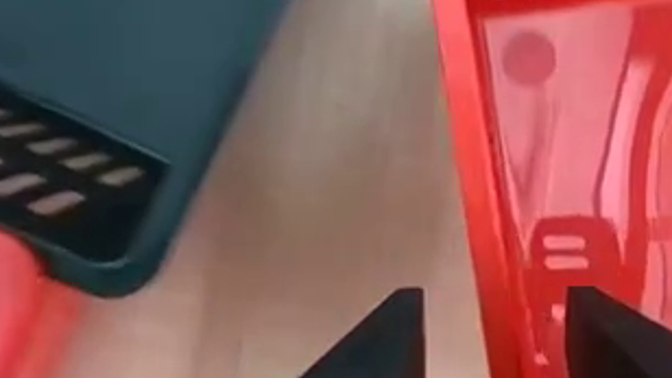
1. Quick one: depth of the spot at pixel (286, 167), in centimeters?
15 cm
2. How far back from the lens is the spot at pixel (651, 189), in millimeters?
148 mm
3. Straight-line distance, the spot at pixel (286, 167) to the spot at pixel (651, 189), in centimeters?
8 cm
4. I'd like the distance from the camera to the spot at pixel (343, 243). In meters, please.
0.15 m
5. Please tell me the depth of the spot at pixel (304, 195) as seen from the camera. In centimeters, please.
15 cm
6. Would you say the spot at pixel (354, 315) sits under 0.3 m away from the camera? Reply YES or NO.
YES
